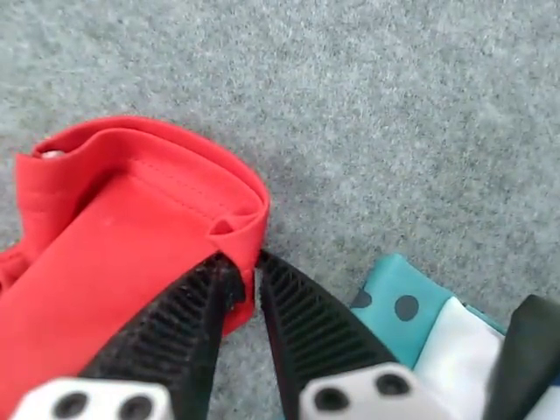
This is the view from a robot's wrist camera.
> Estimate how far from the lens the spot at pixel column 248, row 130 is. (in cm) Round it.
around 15 centimeters
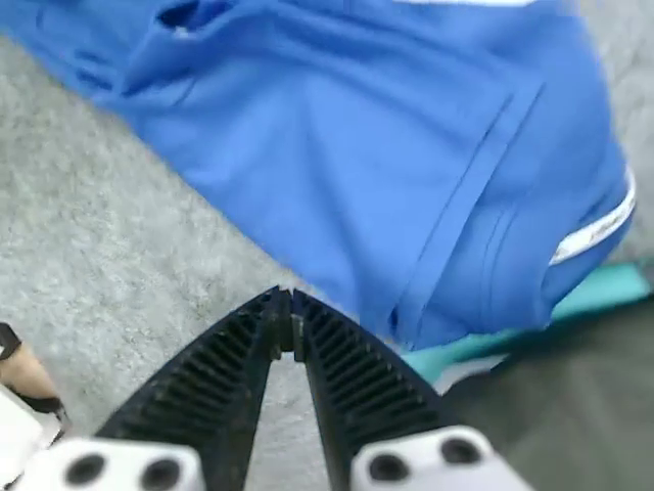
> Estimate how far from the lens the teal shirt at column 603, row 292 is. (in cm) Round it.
around 18 centimeters
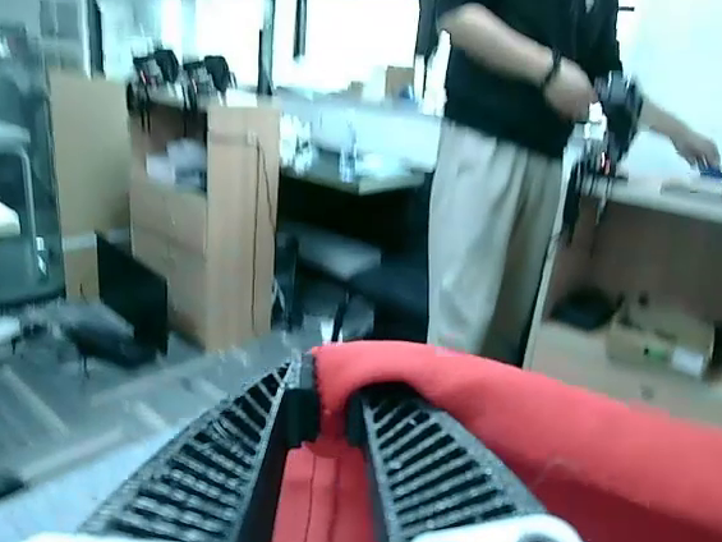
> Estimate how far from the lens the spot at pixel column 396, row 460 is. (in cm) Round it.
around 10 centimeters
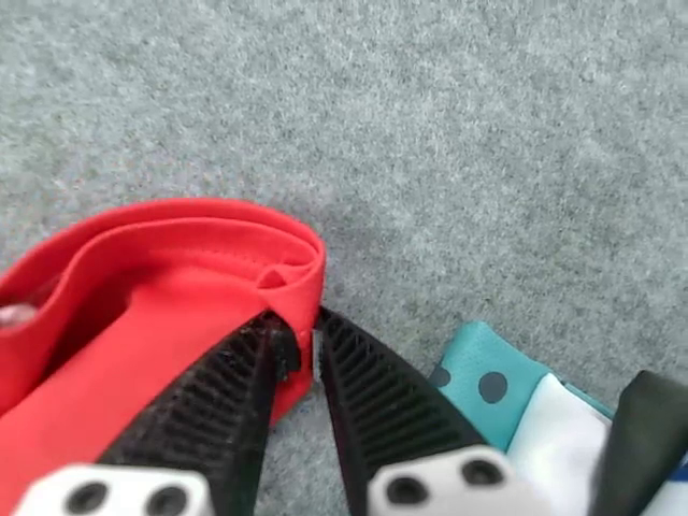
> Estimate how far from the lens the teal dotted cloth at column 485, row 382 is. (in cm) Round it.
around 15 centimeters
